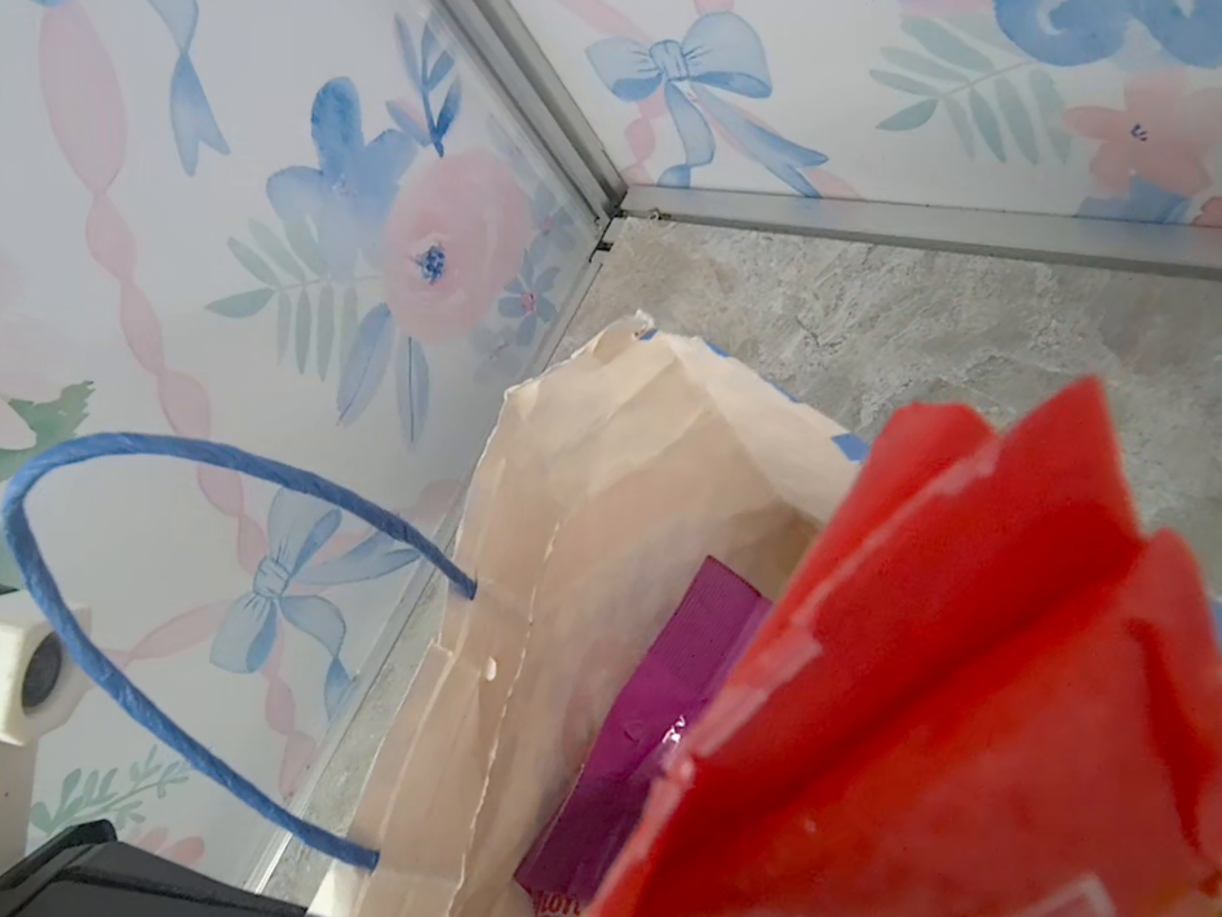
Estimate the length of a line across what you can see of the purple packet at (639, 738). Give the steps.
True size: about 13.1 cm
Endpoints: (533, 911), (740, 577)
Size in the image = sqrt((740 - 533)^2 + (911 - 577)^2) = 393 px
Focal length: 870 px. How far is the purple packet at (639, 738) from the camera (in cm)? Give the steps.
Depth = focal length * true size / size in the image = 870 * 13.1 / 393 = 29.0 cm
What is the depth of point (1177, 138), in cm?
41.9
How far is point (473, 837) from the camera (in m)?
0.26
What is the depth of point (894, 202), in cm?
56.2
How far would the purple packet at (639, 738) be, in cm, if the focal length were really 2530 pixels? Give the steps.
Depth = focal length * true size / size in the image = 2530 * 13.1 / 393 = 84.3 cm
